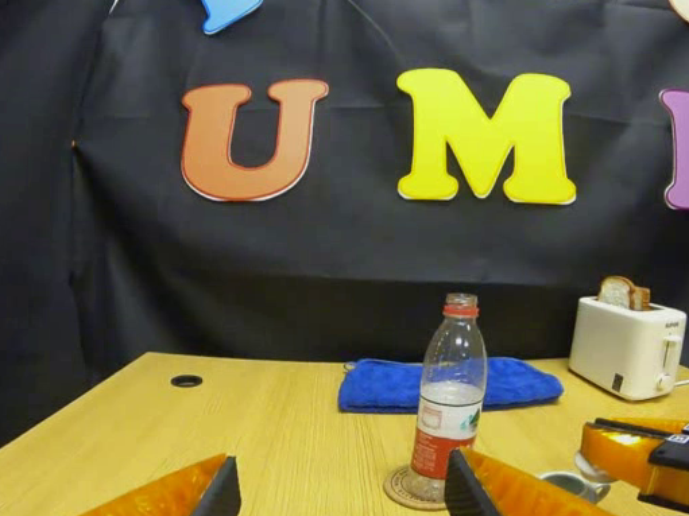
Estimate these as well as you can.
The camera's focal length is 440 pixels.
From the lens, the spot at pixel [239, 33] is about 32.5 inches away.
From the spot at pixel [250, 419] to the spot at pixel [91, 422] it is 8.1 inches.
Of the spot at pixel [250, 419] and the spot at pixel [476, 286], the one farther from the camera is the spot at pixel [476, 286].
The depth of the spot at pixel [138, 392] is 21.8 inches.
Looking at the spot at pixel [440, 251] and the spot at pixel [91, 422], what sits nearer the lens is the spot at pixel [91, 422].
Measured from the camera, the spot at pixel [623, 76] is 27.8 inches away.
